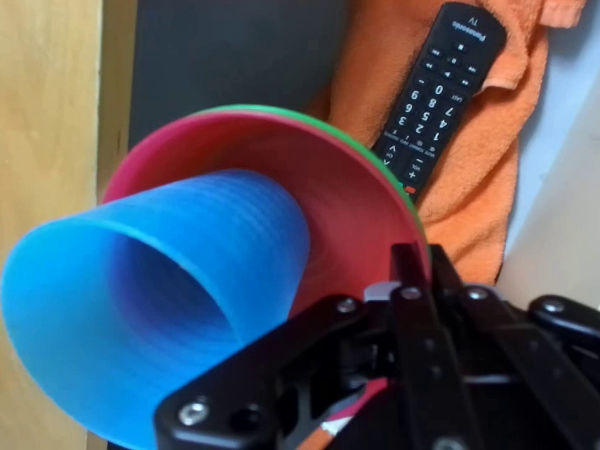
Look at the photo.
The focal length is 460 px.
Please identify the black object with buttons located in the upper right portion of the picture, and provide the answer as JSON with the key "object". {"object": "TV remote control"}
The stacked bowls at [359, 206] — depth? 19 cm
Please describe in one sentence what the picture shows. The picture shows a blue cup resting in a red bowl with a green rim visible behind it, beside a black Panasonic TV remote on an orange cloth, with a black robotic gripper in the foreground.
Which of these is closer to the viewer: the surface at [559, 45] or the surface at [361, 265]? the surface at [361, 265]
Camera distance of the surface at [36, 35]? 20 cm
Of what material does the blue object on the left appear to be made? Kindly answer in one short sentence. It appears to be made of plastic.
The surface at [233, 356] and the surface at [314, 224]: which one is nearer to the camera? the surface at [233, 356]
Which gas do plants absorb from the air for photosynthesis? Carbon dioxide.
